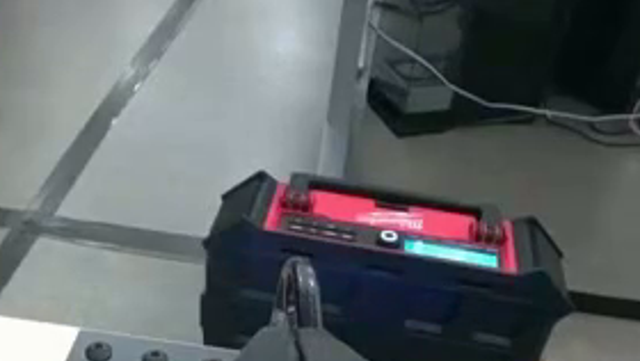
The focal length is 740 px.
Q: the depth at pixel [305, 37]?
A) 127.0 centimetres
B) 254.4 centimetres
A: B
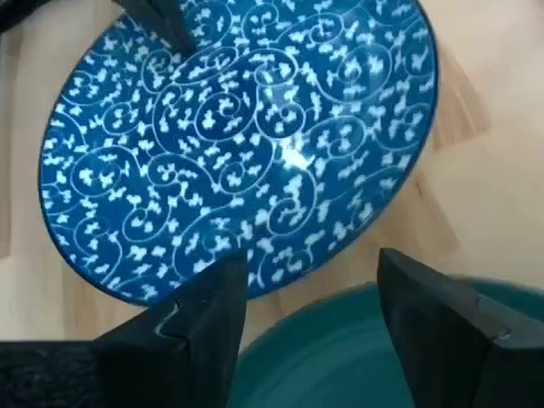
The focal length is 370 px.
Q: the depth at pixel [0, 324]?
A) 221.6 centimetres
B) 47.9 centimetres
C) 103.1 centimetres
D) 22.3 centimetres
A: D
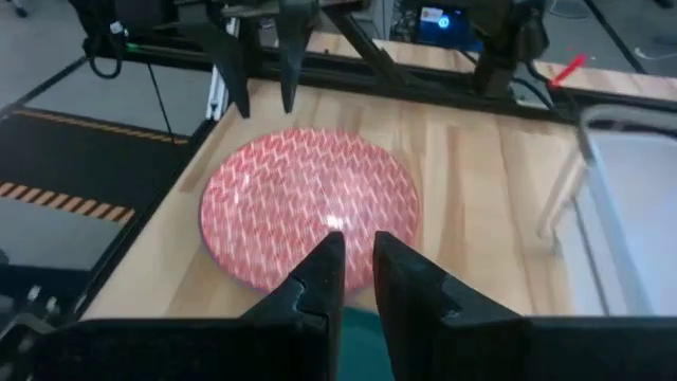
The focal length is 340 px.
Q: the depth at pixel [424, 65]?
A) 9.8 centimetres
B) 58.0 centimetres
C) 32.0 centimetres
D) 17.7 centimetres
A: B
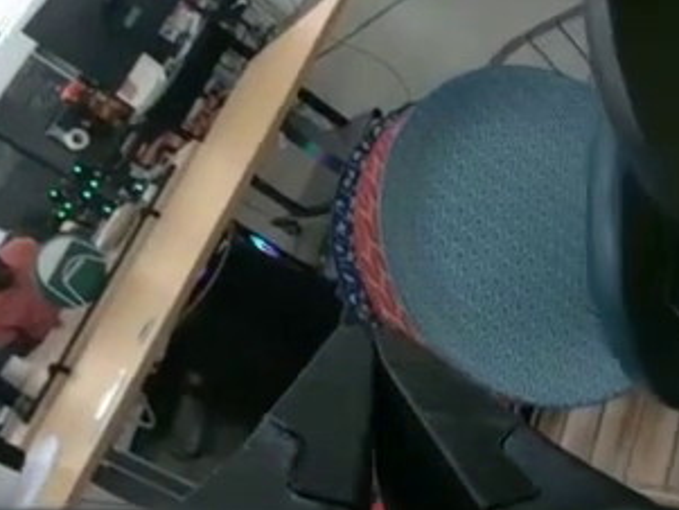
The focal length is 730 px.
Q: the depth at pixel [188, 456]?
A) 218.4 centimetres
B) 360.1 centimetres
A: A
